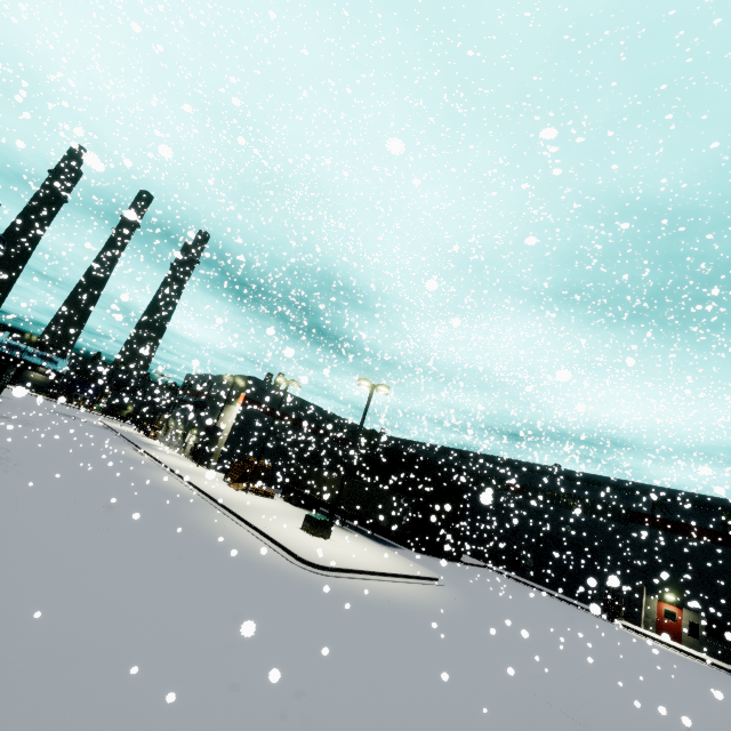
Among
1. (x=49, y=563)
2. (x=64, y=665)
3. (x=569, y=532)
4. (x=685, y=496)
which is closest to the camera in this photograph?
(x=64, y=665)

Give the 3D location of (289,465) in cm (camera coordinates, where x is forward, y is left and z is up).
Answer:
(4500, 935, -1230)

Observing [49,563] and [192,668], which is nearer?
[192,668]

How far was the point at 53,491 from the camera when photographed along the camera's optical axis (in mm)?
14625

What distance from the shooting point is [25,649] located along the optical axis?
595cm

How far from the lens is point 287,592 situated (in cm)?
1218

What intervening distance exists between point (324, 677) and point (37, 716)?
5.12m

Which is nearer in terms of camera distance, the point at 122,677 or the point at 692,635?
the point at 122,677

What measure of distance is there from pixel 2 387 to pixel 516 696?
57.0 metres

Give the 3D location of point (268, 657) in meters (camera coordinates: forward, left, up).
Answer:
(8.01, 2.11, -6.39)

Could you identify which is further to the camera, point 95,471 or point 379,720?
point 95,471

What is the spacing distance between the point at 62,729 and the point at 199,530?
11908 mm

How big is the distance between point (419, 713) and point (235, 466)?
97.9ft

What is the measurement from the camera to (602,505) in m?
33.1

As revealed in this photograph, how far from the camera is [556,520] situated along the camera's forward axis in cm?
3488

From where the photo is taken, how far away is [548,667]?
13.3 metres

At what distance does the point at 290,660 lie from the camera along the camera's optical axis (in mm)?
8156

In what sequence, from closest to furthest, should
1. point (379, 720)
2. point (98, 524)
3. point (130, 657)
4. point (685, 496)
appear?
point (130, 657) → point (379, 720) → point (98, 524) → point (685, 496)

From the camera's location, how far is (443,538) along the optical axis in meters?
32.1

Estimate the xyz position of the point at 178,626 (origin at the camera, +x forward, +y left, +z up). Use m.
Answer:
(8.05, 4.11, -5.75)

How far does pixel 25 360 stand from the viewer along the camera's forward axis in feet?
246

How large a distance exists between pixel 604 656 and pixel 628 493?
62.0 feet

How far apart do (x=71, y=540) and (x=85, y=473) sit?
36.3ft
